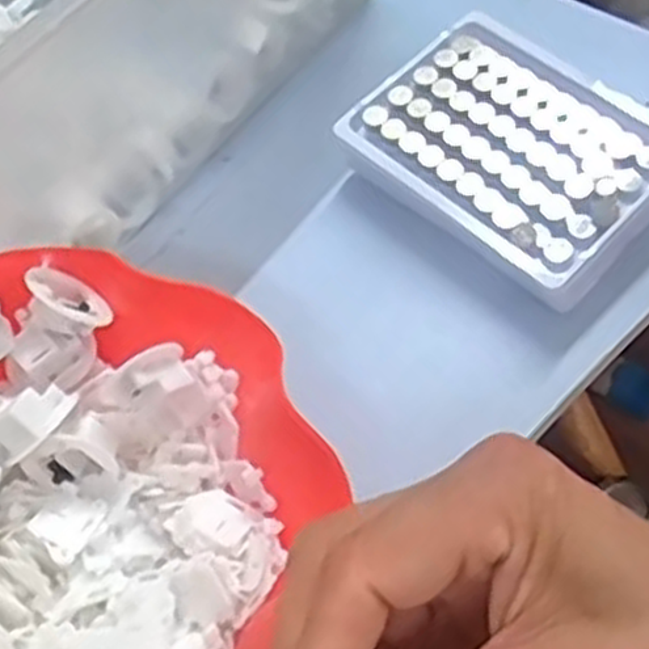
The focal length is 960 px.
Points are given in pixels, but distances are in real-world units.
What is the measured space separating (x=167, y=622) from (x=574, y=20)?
13.72 inches

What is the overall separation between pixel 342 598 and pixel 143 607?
13.0 centimetres

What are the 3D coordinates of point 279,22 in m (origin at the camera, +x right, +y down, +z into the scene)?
(-0.021, -0.142, 0.455)

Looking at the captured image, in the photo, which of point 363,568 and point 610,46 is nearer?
point 363,568

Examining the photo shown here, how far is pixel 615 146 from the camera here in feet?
1.302

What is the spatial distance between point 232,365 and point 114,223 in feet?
0.380

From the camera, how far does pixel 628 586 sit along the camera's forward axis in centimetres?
21.2

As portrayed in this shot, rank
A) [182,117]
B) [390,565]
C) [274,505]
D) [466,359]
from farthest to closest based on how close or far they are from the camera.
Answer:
[182,117] → [466,359] → [274,505] → [390,565]

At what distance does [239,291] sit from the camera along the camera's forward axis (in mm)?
432

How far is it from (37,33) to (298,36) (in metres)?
0.192

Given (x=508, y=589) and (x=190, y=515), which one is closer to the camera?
(x=508, y=589)

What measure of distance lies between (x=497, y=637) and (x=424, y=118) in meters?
0.259

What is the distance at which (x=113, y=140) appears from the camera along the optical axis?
444 millimetres

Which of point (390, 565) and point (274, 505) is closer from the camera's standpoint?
point (390, 565)

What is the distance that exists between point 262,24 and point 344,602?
30.8cm

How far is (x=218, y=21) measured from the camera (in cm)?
44.7

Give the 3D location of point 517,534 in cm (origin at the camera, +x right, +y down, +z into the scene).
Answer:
(4.4, 4.7, 21.4)

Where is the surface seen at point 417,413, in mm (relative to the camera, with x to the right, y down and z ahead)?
(38, 37, 394)

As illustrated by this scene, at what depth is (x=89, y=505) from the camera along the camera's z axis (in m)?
0.345

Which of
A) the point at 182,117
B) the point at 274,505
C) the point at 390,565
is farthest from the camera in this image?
the point at 182,117

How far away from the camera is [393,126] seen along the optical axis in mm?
420

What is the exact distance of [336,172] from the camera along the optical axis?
1.467 feet

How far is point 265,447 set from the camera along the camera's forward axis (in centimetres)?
32.8
